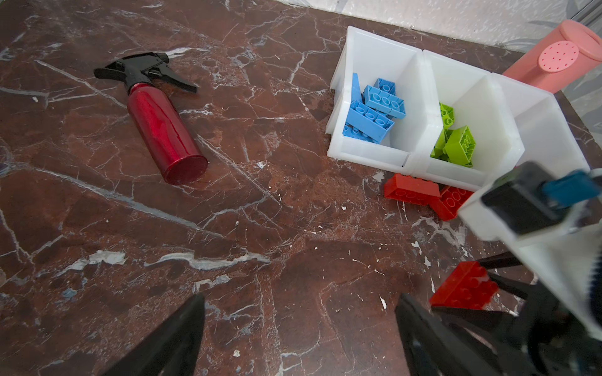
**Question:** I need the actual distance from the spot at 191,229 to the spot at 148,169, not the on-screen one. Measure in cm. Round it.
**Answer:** ~9 cm

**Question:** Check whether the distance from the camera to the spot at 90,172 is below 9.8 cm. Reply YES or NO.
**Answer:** NO

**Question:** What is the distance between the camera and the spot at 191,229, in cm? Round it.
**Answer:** ~24 cm

